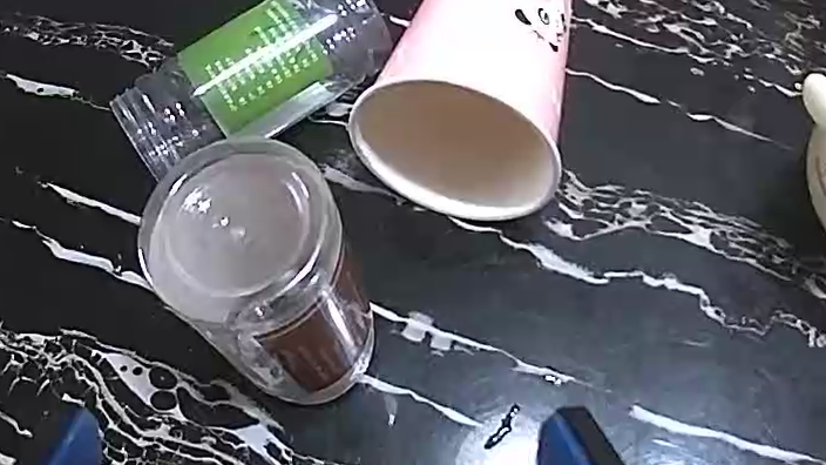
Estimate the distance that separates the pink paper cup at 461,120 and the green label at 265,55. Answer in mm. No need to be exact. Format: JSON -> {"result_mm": 92}
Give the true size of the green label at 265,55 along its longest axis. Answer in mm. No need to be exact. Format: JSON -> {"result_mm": 67}
